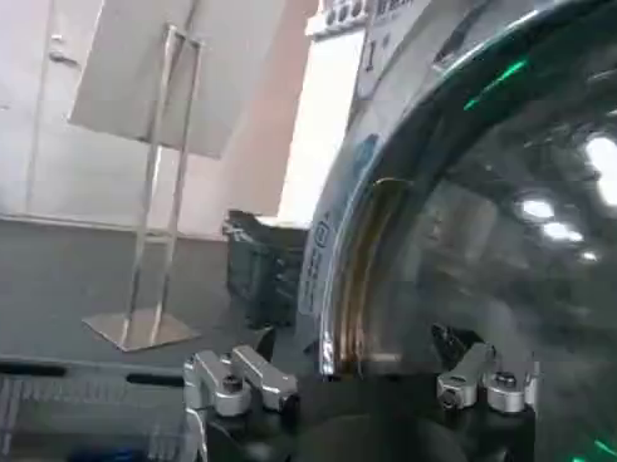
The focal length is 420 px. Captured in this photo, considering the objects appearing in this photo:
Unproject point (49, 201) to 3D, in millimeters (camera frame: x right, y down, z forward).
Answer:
(-1744, -198, 2926)

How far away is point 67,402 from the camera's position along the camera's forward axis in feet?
2.481

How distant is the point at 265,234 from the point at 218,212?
1766 mm

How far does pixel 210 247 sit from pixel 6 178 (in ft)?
4.428

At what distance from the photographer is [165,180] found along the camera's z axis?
3.044 meters

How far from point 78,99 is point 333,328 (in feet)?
4.007

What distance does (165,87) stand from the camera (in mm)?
1378

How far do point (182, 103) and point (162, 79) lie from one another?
0.116m

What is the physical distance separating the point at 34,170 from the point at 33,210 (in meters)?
0.267

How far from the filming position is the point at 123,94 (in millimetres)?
1355

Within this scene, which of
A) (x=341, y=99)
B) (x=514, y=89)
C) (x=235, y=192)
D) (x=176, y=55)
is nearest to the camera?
(x=514, y=89)

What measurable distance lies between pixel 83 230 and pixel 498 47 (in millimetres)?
3175

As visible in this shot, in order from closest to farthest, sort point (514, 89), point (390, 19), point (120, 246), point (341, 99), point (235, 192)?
point (514, 89), point (390, 19), point (341, 99), point (120, 246), point (235, 192)

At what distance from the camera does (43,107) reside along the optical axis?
112.03 inches

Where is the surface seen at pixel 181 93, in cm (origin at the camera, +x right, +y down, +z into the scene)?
(-43.1, -46.9, 146.2)

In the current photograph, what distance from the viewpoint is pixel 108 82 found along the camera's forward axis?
1.313 meters

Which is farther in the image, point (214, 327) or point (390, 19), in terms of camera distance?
point (214, 327)

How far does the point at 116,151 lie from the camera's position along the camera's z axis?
9.938ft

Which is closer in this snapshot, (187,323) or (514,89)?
(514,89)

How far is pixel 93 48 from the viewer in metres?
1.252

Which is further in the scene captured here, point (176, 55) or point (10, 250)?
point (10, 250)

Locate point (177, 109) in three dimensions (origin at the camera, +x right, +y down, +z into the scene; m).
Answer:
(-0.446, -0.416, 1.471)

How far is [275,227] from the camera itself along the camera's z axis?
64.93 inches
